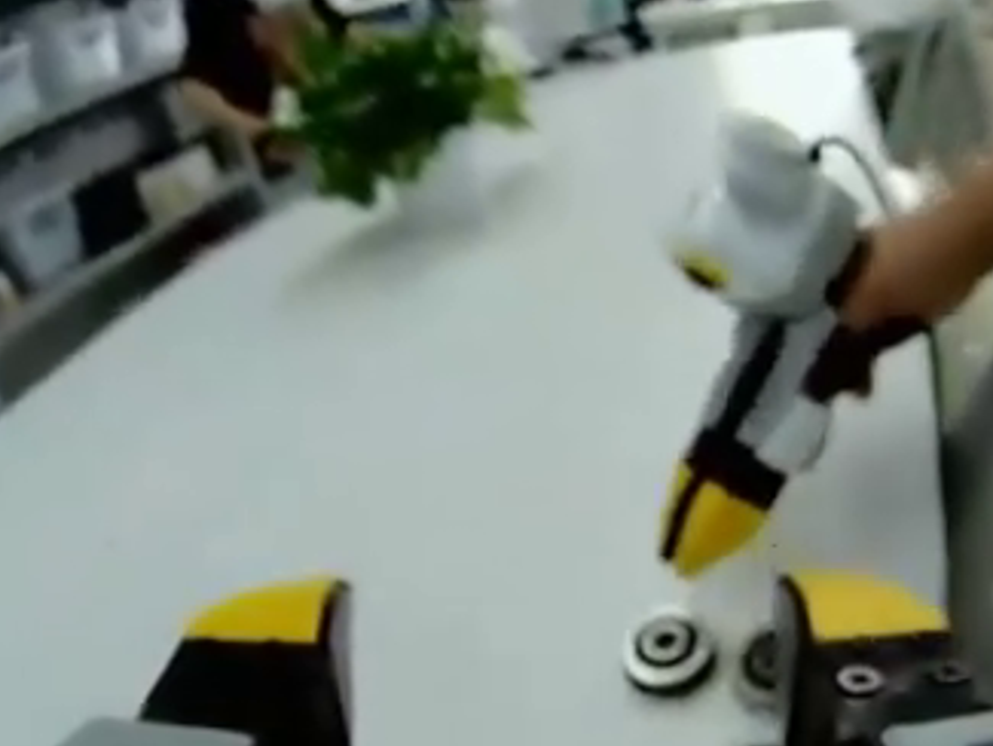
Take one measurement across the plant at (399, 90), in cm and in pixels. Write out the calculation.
Physical span: about 28.5 cm
Edges: (299, 141), (488, 46)
Span in pixels = sqrt((488 - 299)^2 + (141 - 46)^2) = 212 px
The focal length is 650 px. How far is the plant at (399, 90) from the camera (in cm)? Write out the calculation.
Distance = focal length * physical span / span in pixels = 650 * 28.5 / 212 = 87.4 cm
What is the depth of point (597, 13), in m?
2.075
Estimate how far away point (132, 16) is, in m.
1.824
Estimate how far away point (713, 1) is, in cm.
327.3
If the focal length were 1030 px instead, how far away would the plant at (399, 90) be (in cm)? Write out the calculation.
Distance = focal length * physical span / span in pixels = 1030 * 28.5 / 212 = 138.5 cm
